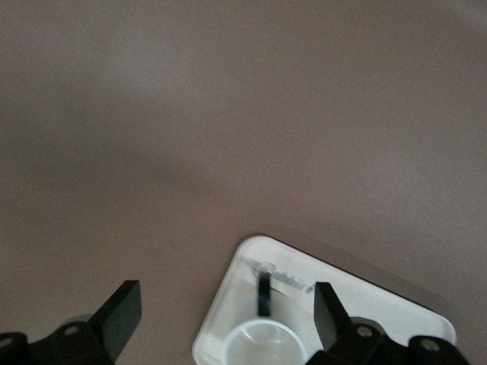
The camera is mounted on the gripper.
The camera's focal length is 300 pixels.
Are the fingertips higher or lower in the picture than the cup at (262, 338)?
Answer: Higher.
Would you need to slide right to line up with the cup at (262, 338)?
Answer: Yes.
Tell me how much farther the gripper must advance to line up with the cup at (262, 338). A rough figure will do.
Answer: 23 centimeters forward.
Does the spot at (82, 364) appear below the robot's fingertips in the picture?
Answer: Yes.
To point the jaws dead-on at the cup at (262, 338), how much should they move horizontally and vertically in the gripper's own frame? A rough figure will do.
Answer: 3 centimeters right, 17 centimeters down.
